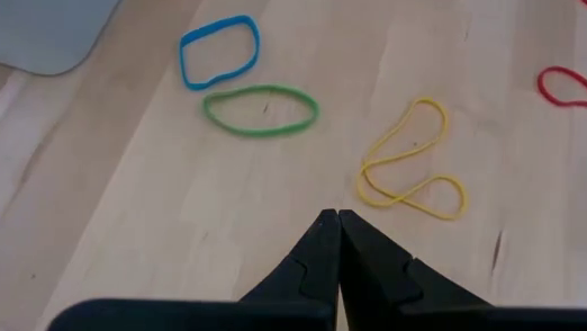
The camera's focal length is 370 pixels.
From the camera, how far is the surface at (206, 143)? In inches, please. Round it. Digits only. 9
From the camera, how far is the surface at (586, 72)? In inches, please. Round it. Digits only. 11
From the camera, how far is the surface at (377, 275)? In inches, please. Round it. Digits only. 3
From the camera, how far is the surface at (198, 270)? In inches, please. Round it. Digits only. 8
From the camera, how far is the surface at (502, 277)? In inches, please. Round it. Digits only. 8
From the camera, how far is the surface at (563, 234)? In inches, please. Round it. Digits only. 9
I'd like the distance from the camera to the surface at (68, 280). In inches, please. Round it. Digits only. 8
